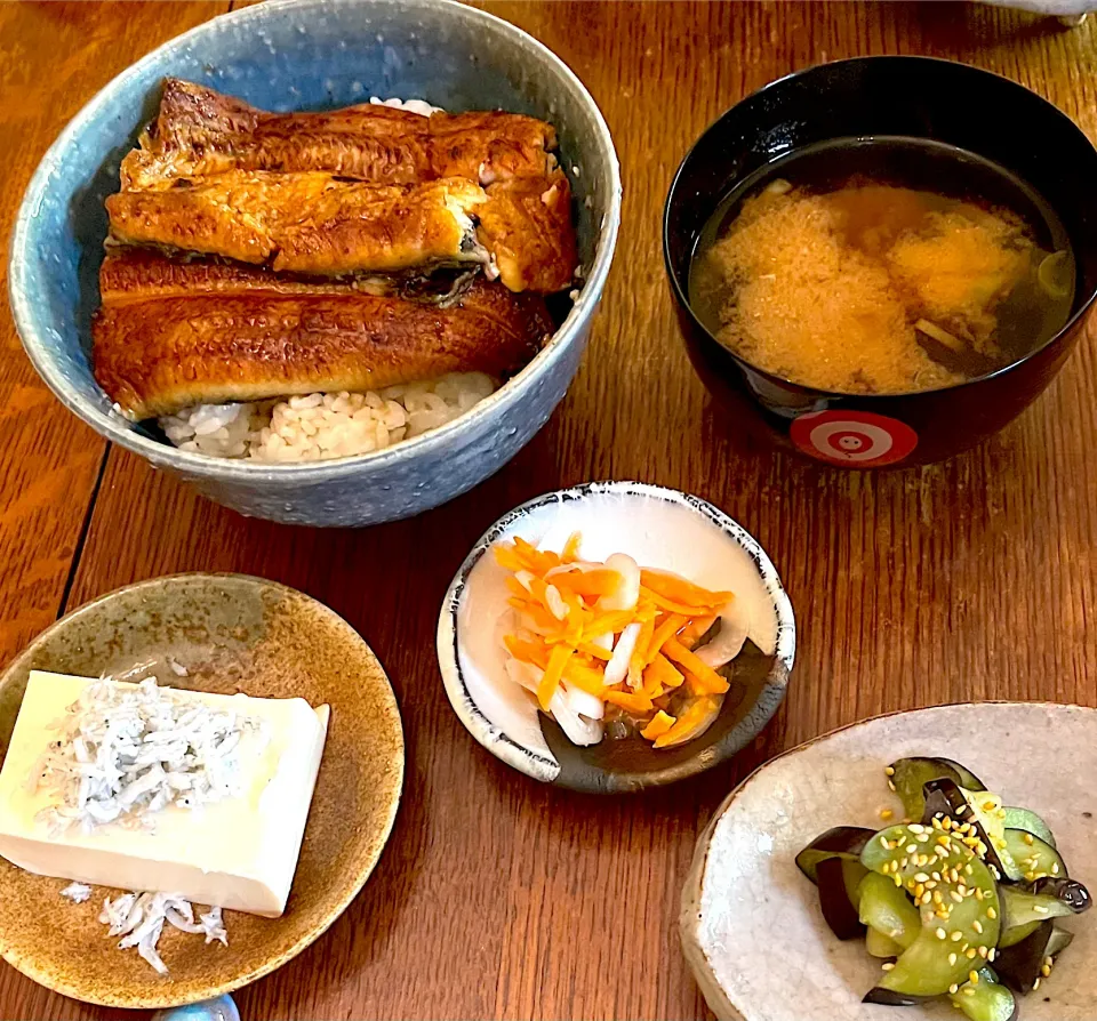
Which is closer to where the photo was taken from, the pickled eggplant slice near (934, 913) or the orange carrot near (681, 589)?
pickled eggplant slice

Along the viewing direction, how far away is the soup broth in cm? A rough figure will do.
45

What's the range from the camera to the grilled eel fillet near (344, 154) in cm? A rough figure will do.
46

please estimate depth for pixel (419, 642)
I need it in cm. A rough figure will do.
45

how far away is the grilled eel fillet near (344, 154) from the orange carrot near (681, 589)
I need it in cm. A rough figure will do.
15

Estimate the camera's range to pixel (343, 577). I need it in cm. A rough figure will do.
46

